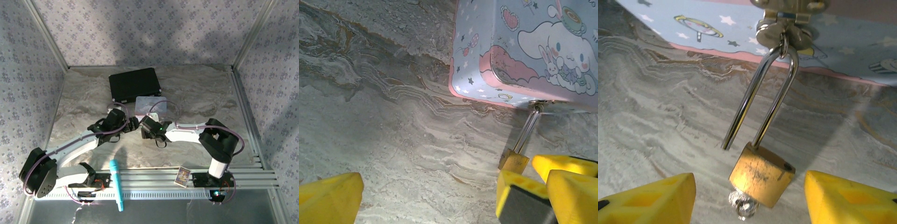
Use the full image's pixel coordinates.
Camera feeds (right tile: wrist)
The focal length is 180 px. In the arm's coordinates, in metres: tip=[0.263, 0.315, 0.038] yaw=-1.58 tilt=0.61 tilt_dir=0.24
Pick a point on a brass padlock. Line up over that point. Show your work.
Brass padlock: at (761, 175)
Where the gripper would land: (751, 179)
Offset right in the picture ≈ 0.006 m
Offset up in the picture ≈ 0.002 m
Picture right, in the arm's axes = (cos(yaw), sin(yaw)) = (cos(-1.58), sin(-1.58)) = (-0.009, -1.000)
Picture up, in the arm's axes = (-sin(yaw), cos(yaw)) = (1.000, -0.009)
Move = offset right * picture right + offset up * picture up = 0.006 * (-0.009, -1.000) + 0.002 * (1.000, -0.009) = (0.002, -0.006) m
Goal = tip + move = (0.263, 0.315) + (0.002, -0.006) = (0.265, 0.309) m
Length of the move = sqrt(0.002^2 + (-0.006)^2) = 0.006 m
Lined up to begin with (within 0.02 m)? 0.006 < 0.02, so yes
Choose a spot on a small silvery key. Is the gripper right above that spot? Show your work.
Small silvery key: at (743, 206)
Where the gripper would land: (751, 179)
Offset right in the picture ≈ -0.008 m
Offset up in the picture ≈ -0.021 m
Picture right, in the arm's axes = (cos(yaw), sin(yaw)) = (cos(-1.58), sin(-1.58)) = (-0.009, -1.000)
Picture up, in the arm's axes = (-sin(yaw), cos(yaw)) = (1.000, -0.009)
Move = offset right * picture right + offset up * picture up = -0.008 * (-0.009, -1.000) + (-0.021) * (1.000, -0.009) = (-0.021, 0.008) m
Goal = tip + move = (0.263, 0.315) + (-0.021, 0.008) = (0.242, 0.323) m
Length of the move = sqrt((-0.021)^2 + 0.008^2) = 0.022 m
Lined up (within 0.02 m)? 0.022 >= 0.02, so no
